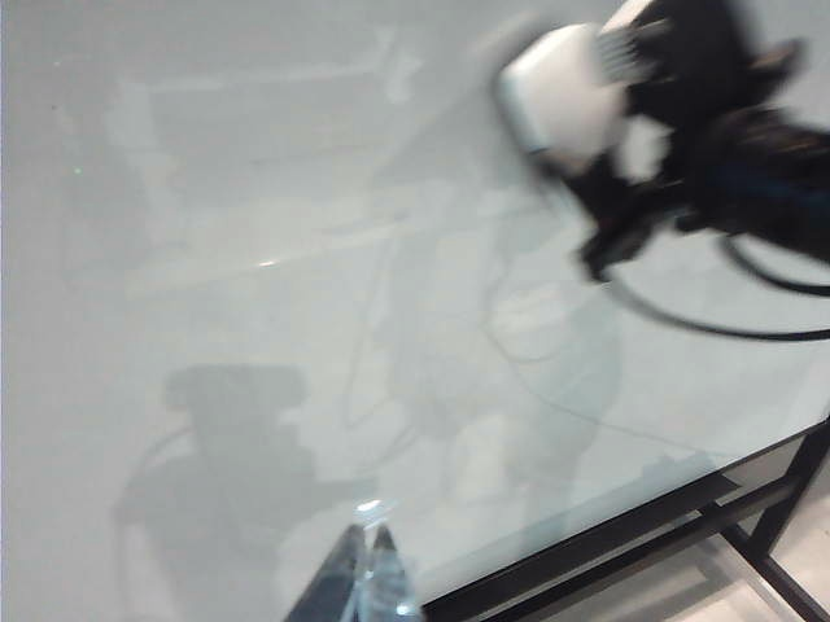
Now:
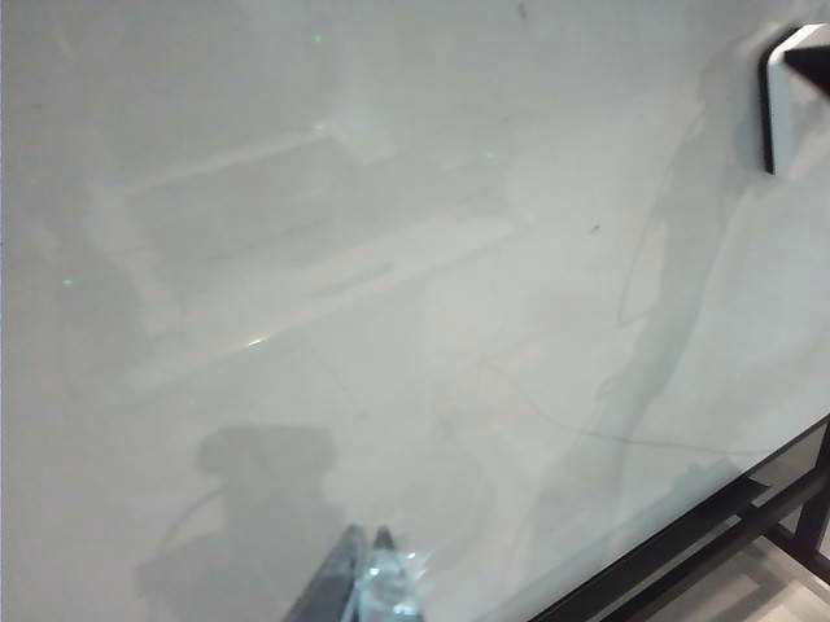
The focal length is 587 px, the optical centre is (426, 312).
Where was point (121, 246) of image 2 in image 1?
[136, 145]
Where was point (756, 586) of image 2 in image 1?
[704, 579]
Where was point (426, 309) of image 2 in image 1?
[433, 260]
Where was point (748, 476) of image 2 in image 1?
[722, 473]
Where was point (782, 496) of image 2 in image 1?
[745, 500]
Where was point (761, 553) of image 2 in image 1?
[714, 550]
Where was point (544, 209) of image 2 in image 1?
hidden
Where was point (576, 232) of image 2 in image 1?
hidden
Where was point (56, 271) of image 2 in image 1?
[67, 160]
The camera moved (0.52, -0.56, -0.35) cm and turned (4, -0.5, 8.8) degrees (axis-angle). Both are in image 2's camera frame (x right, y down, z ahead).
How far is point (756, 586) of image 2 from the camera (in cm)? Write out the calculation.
Same point in image 1: (704, 579)
Lens distortion: small
Corrected for the turn = (704, 579) rotated by (-4, 0.5, -8.8) degrees = (762, 583)
Shift in x = 762 - 756 = 6 px, too small to triangulate
Depth by eye ≈ 98.5 cm
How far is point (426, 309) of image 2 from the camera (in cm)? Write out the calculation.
Same point in image 1: (433, 260)
Lens distortion: small
Corrected for the turn = (433, 260) rotated by (-4, 0.5, -8.8) degrees = (433, 300)
Shift in y = 300 - 309 = -9 px, too small to triangulate
Depth by eye ≈ 38.2 cm
